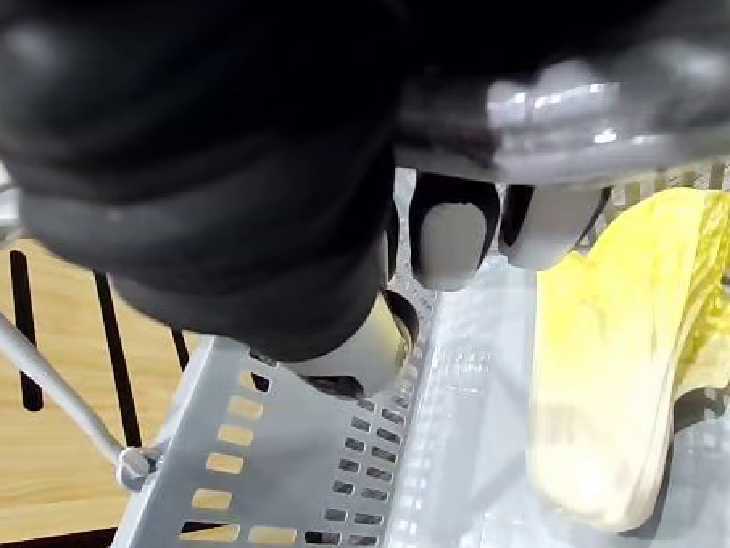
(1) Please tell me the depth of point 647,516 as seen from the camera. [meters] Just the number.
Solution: 0.225
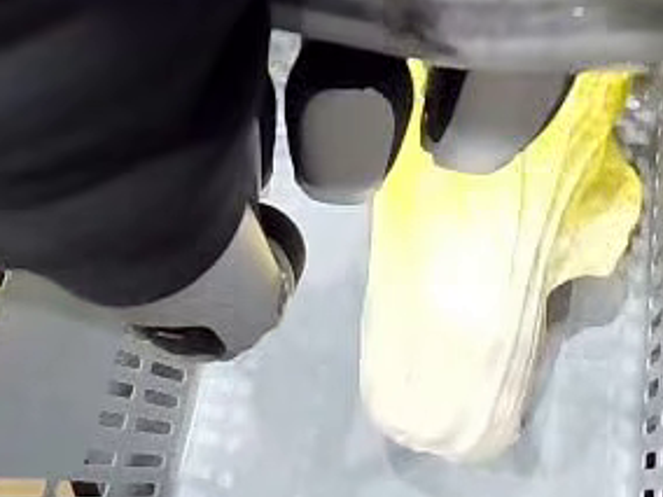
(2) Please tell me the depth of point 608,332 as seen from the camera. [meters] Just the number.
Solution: 0.301
